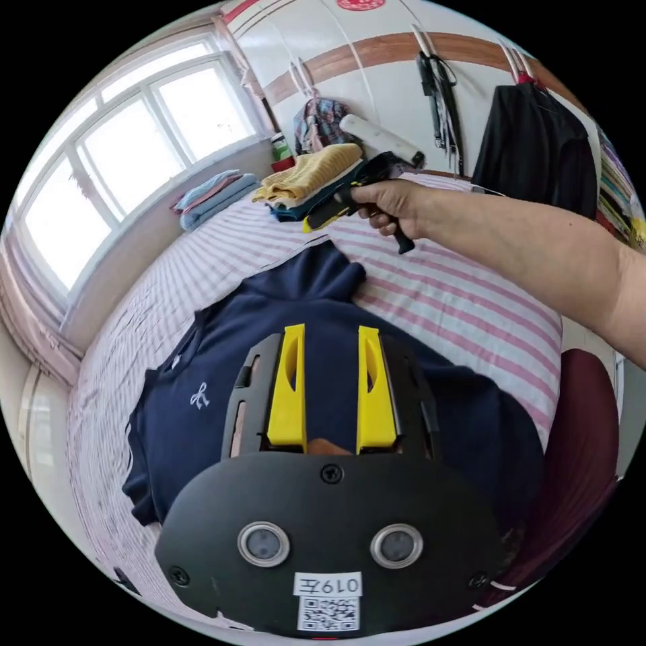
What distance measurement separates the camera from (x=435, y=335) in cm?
25.5

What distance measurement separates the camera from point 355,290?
339 millimetres

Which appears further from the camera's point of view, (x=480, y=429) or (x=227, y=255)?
(x=227, y=255)

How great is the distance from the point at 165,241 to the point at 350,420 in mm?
2483

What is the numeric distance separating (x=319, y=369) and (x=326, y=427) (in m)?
0.075

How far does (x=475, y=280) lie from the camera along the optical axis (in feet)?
0.895

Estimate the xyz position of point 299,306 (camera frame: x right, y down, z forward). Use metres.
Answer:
(-0.047, -0.031, 0.311)

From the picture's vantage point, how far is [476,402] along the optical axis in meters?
0.159

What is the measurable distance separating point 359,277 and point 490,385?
0.873ft

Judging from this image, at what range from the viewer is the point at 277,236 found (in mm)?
561

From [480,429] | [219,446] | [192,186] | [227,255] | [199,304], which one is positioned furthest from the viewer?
[192,186]

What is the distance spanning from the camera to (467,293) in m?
0.269

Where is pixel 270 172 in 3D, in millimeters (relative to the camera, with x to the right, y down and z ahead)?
(-803, -2139, 2072)

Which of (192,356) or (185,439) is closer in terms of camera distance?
(185,439)

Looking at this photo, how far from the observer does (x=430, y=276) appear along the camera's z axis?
12.23 inches

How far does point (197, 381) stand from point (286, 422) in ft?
1.063

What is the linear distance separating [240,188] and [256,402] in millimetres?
2005

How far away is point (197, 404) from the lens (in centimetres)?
26.5

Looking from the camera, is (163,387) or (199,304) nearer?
(163,387)

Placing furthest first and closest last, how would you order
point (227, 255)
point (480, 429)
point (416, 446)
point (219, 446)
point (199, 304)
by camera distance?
point (227, 255), point (199, 304), point (219, 446), point (480, 429), point (416, 446)

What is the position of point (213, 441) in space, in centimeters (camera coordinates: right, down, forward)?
(-17.1, 17.4, 22.2)

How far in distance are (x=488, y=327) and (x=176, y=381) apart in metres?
0.580

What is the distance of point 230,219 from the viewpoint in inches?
36.07
